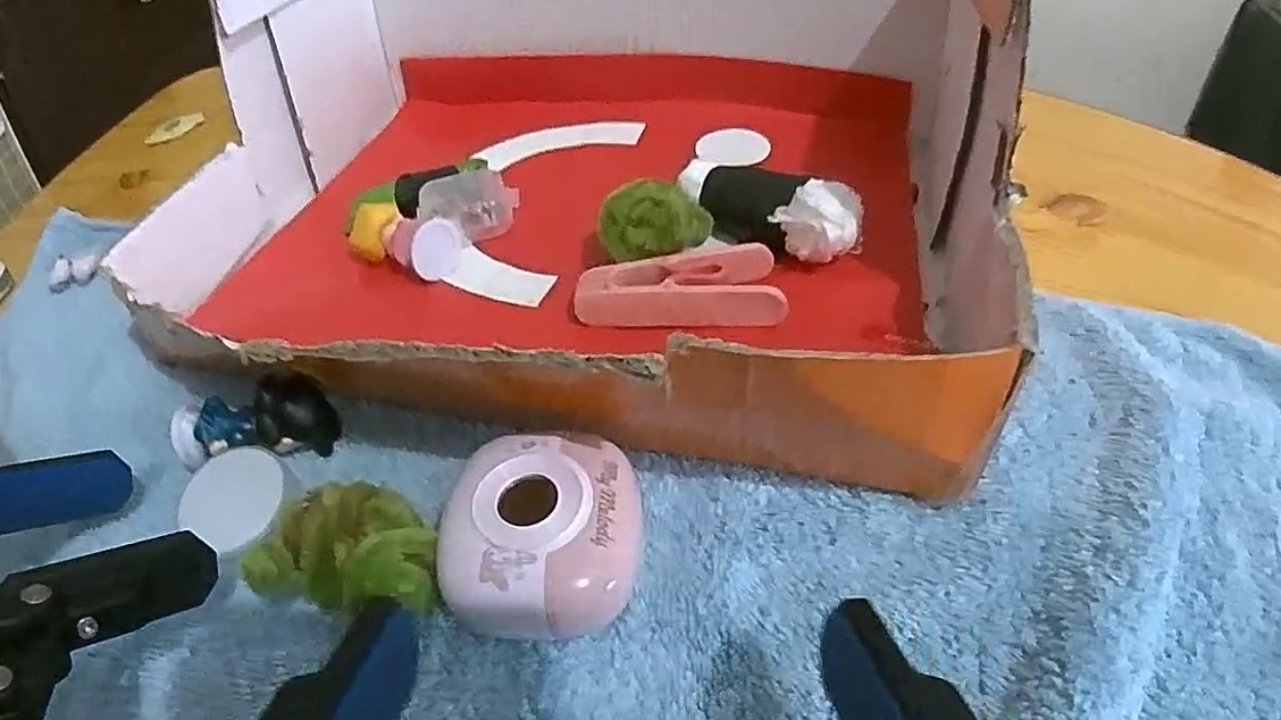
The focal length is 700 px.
Is the black roll at (763, 203) a place that the green yarn scrunchie at (343, 555) reaches by moving closer to the camera or farther from the camera?
=> Farther.
Relative to the black roll at (763, 203), is the green yarn scrunchie at (343, 555) on the left or the right in the image?
=> Left.
Which way must the blue towel at (1189, 612) move to reach the white round lid at (232, 504), left or right?
=> Left.
To get the cut-down cardboard box at (803, 430) over to the blue towel at (1189, 612), would it have to go right or left in the image?
=> Right.
Is the black roll at (763, 203) closer to the camera or farther from it than the blue towel at (1189, 612)?
=> Farther.
To land on the green yarn scrunchie at (343, 555), should the small figurine at (264, 419) move up or down on screen?
=> Down.
To get the blue towel at (1189, 612) over to the pink clip at (678, 300), would it have to go right or left in the image?
=> Left.
Left or right: in which direction does the small figurine at (264, 419) need to move to be horizontally centred, with the camera kept still?
=> Right.
